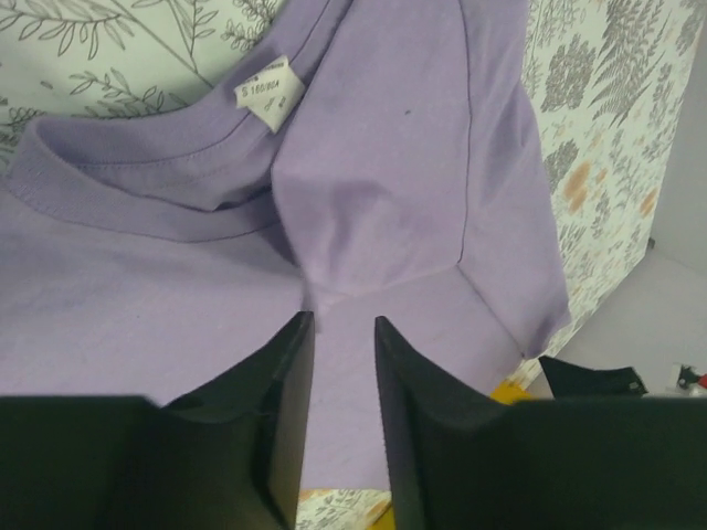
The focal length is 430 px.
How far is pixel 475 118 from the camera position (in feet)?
0.874

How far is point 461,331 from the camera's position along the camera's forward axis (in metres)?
0.449

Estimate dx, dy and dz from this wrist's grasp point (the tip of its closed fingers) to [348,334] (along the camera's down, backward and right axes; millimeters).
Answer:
(29, -166, 4)

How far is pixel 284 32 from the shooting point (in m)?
0.166

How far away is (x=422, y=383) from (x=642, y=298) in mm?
941

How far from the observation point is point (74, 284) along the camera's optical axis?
17.1 cm

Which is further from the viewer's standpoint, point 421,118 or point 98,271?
point 421,118

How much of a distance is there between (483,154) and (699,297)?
0.774 m

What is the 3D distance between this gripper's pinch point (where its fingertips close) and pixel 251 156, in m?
0.084

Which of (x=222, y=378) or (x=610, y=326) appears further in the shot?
(x=610, y=326)

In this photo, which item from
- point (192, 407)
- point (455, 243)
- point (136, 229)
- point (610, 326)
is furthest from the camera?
point (610, 326)

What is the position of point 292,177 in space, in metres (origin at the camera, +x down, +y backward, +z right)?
(-0.043, -0.202, -0.024)

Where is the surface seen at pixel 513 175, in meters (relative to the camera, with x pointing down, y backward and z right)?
(-0.069, -0.316, 0.123)

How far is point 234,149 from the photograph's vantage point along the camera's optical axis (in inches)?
6.99

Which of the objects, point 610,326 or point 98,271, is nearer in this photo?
point 98,271

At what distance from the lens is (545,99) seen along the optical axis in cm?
30.8

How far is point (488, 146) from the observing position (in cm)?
28.6

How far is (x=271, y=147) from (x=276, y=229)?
0.146 ft

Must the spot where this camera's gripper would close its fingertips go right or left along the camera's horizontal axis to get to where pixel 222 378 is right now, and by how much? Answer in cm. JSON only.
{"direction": "left", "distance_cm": 2.4}

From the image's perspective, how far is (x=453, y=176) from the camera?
0.281 metres

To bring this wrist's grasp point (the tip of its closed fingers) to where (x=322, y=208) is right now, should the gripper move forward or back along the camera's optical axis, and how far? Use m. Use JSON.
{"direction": "forward", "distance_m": 0.071}

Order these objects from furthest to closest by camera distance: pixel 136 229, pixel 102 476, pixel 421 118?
pixel 421 118 → pixel 136 229 → pixel 102 476

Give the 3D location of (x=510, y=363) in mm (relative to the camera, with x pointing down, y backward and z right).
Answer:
(142, -647, 249)

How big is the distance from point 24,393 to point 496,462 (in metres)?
0.213

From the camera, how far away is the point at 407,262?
0.283 metres

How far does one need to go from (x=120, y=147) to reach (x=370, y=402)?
12.75 inches

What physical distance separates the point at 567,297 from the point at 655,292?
0.378 m
